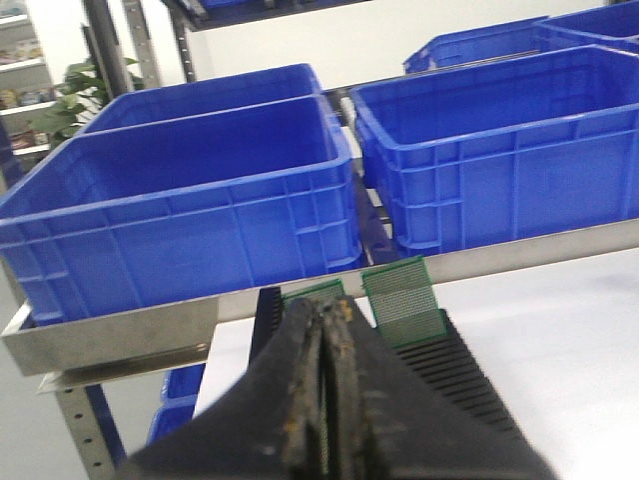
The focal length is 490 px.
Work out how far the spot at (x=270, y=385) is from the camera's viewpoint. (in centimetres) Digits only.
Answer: 8.0
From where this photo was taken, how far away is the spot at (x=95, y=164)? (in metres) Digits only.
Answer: 0.818
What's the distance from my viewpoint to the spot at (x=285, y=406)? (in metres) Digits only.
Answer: 0.073
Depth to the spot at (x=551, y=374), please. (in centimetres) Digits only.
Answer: 42.6
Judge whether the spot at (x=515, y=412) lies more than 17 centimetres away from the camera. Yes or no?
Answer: yes
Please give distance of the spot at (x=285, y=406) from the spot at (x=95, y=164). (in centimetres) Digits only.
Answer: 83.9
